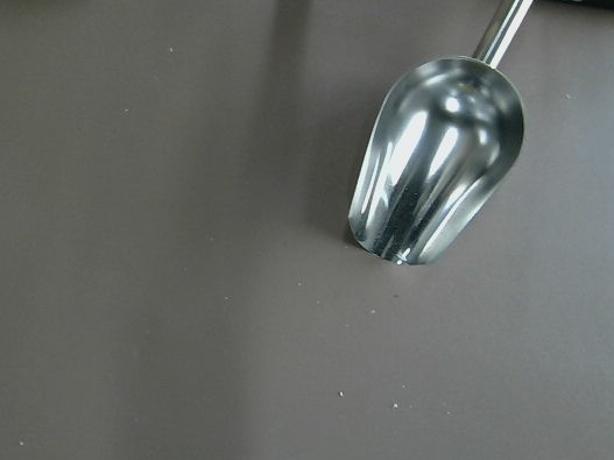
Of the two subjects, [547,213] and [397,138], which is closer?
[397,138]

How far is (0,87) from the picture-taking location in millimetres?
392

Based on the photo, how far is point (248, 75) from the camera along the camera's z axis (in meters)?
0.400

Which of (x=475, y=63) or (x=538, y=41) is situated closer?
(x=475, y=63)

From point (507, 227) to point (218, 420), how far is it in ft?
0.827

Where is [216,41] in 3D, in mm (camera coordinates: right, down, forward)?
(-69, -143, 400)

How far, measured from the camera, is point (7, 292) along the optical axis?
0.385 meters

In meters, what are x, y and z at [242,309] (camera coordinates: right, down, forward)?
(-0.047, 0.057, 0.391)

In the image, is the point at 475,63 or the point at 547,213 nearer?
the point at 475,63

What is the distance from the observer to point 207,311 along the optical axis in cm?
39.0

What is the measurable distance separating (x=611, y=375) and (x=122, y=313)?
35.6 centimetres

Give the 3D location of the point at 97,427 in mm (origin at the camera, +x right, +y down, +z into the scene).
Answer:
(-149, 141, 384)

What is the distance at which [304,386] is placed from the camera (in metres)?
0.391

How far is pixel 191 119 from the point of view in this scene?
0.397 metres

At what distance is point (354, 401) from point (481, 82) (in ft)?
0.787

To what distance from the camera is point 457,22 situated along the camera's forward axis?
16.07 inches

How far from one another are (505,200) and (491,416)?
156mm

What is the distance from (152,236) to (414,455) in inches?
9.64

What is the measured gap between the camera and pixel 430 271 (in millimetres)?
398

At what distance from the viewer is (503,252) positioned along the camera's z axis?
401 millimetres

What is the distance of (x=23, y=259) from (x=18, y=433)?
0.124 metres
